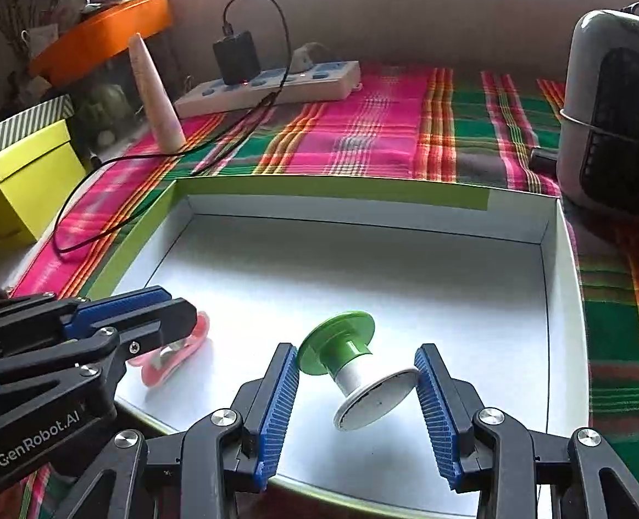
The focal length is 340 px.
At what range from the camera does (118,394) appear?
0.16 m

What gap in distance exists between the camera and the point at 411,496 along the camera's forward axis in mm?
101

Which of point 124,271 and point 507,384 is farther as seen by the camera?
point 124,271

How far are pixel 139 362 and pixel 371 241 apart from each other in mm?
140

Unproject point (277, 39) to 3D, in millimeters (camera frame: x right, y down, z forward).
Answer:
(-76, -352, 456)

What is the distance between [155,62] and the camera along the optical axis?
1.557 ft

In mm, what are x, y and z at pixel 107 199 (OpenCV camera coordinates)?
(-236, -66, 317)

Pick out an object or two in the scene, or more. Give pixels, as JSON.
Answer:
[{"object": "yellow box", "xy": [14, 185]}]

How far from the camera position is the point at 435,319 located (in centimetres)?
14.8

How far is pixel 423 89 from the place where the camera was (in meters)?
0.33

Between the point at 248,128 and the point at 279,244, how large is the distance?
0.20 meters

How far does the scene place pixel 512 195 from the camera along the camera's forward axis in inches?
5.73

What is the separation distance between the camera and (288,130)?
1.010 ft

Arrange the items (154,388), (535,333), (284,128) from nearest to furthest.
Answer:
(535,333) → (154,388) → (284,128)

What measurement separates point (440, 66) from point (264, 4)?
29.1cm

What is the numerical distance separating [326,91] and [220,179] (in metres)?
0.20

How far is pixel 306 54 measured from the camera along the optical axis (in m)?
0.37

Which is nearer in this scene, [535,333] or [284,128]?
[535,333]
